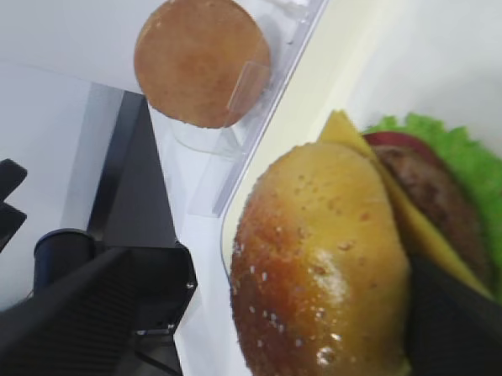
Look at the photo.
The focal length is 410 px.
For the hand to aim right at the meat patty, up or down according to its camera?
In the camera picture, the jaws need to travel toward the meat patty by going up.
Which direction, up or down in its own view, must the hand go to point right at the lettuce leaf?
For pointing at the lettuce leaf, the required shift in the wrist image is up.
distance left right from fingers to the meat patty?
The off-center distance of the meat patty from the gripper centerline is 2 inches right.
